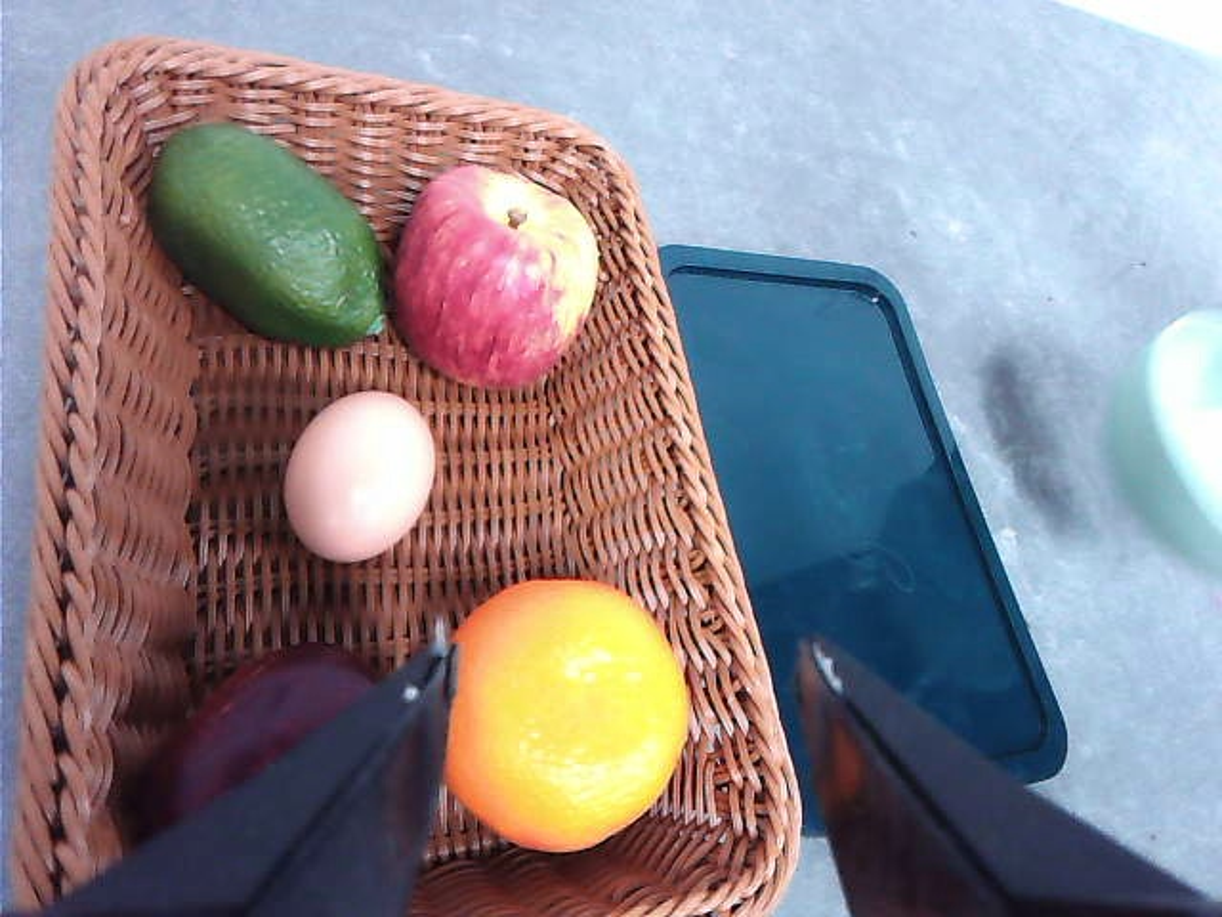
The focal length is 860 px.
<question>Taking the basket at <172, 572> as reference, does the red apple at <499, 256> lie to the right or left of it in the picture?
a) left b) right</question>
<answer>b</answer>
<question>Measured from the green avocado, is the basket at <172, 572> up or down in the camera frame?
a) down b) up</question>
<answer>a</answer>
<question>Is the 3.1 cm finger gap too small to fit the red apple?
a) No b) Yes</question>
<answer>b</answer>
<question>Does the green avocado measure under 10 cm across?
a) Yes b) No</question>
<answer>a</answer>
<question>If the red apple is your reference, is the basket at <172, 572> up or down in this image?
a) up b) down</question>
<answer>b</answer>
<question>right or left: to end up in the horizontal centre of the frame, which way does the green avocado move?
a) right b) left</question>
<answer>a</answer>
